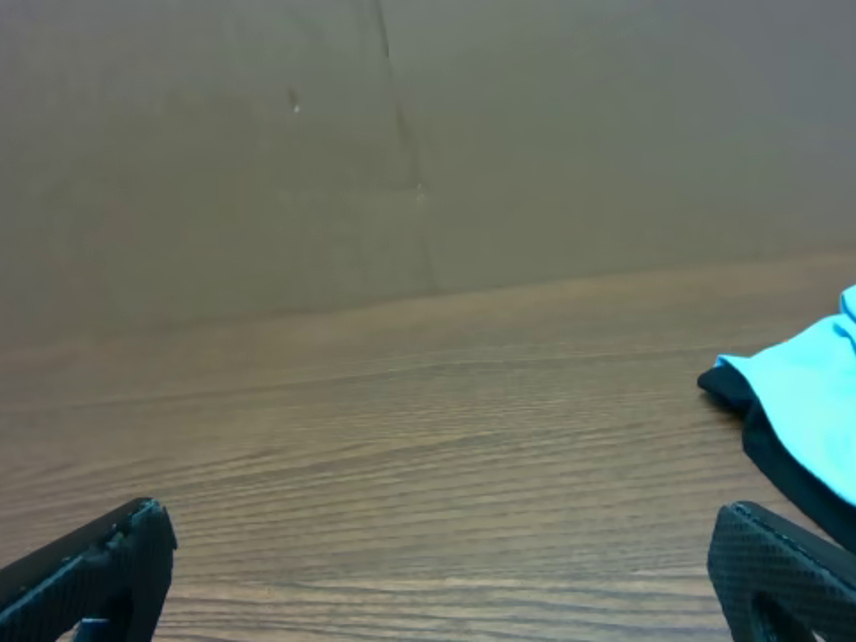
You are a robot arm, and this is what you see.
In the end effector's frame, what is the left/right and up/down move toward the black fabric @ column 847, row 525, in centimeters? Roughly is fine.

right: 20 / down: 14

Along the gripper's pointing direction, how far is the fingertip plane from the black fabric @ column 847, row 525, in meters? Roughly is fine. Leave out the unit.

0.15

